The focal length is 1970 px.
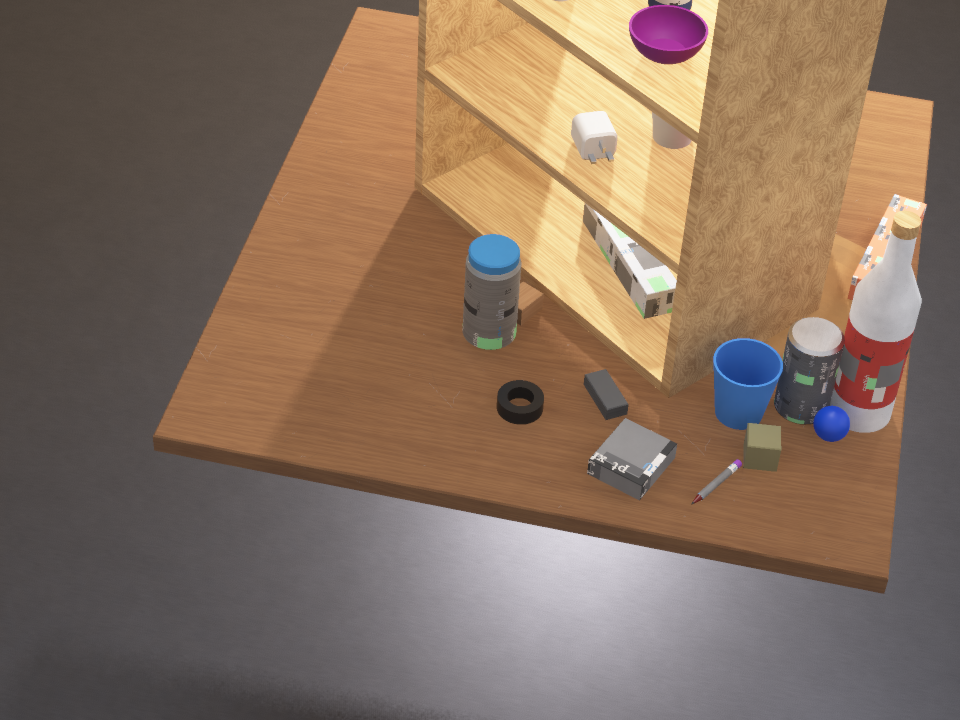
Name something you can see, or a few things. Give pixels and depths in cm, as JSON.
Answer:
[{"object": "can", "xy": [808, 369], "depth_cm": 229.1}, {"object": "box", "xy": [632, 459], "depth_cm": 227.1}]

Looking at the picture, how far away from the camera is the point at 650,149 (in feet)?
7.856

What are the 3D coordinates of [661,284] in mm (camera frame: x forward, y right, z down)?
(2439, 225, -93)

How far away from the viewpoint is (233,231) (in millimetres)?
3577

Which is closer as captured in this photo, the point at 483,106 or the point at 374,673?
the point at 483,106

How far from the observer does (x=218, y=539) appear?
305.6 centimetres

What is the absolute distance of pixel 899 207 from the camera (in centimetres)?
259.6

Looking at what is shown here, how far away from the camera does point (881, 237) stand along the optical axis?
2.550m

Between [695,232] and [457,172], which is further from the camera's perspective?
[457,172]

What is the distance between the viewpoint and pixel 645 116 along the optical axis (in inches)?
96.12

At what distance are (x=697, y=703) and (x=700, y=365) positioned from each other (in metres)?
0.696

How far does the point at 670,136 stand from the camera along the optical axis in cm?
238.2

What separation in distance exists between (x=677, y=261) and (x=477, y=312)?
27.1cm

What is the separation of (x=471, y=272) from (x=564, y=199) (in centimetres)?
31.2

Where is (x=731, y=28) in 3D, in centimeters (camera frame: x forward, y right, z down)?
(201.1, 25.7, -33.8)

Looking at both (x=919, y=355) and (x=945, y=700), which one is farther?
(x=919, y=355)

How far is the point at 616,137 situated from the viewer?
235.8 centimetres

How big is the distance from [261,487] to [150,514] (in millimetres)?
180
